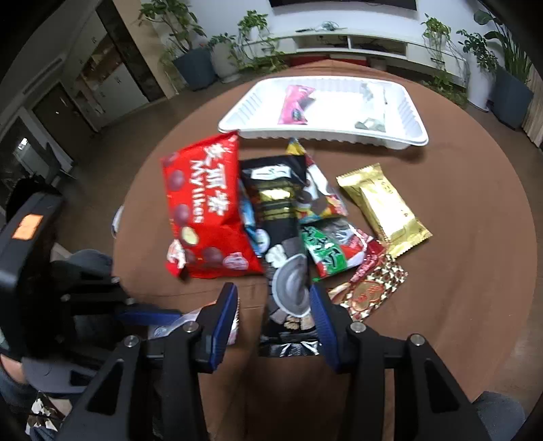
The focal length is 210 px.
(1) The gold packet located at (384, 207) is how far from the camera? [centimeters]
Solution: roughly 15.9 cm
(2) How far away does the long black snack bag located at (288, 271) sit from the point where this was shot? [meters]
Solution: roughly 0.129 m
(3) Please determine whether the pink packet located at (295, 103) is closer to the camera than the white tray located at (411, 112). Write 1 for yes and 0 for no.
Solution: 0
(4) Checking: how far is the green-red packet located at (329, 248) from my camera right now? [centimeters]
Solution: roughly 15.1 cm
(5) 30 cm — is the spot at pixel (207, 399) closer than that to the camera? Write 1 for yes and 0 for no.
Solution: 1
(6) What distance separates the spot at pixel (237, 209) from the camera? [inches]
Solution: roughly 5.6 in
